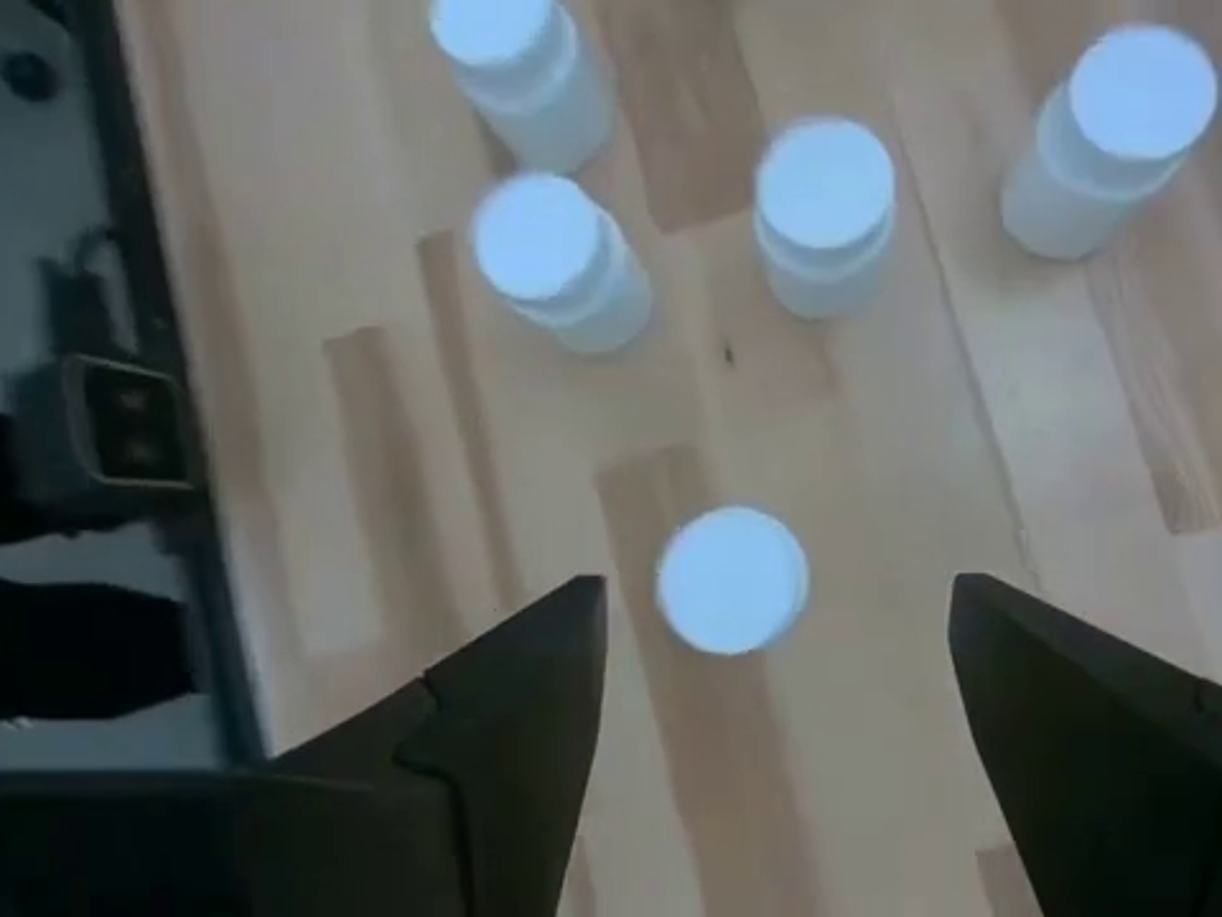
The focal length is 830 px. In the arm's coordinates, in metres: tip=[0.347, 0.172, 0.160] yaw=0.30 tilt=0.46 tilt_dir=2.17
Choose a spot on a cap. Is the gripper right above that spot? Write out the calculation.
Cap: pixel (731, 587)
Spot straight below the gripper: (803, 570)
Offset right in the image: about -0.018 m
Offset up in the image: about -0.005 m
Image right, in the arm's axes = (cos(yaw), sin(yaw)) = (cos(0.30), sin(0.30)) = (0.955, 0.296)
Image up, in the arm's axes = (-sin(yaw), cos(yaw)) = (-0.296, 0.955)
Move = offset right * image right + offset up * image up = -0.018 * (0.955, 0.296) + (-0.005) * (-0.296, 0.955) = (-0.016, -0.010) m
Target = tip + move = (0.347, 0.172) + (-0.016, -0.010) = (0.331, 0.162) m
Length of the move = sqrt((-0.016)^2 + (-0.010)^2) = 0.019 m
Lined up (within 0.02 m)? 0.019 < 0.02, so yes
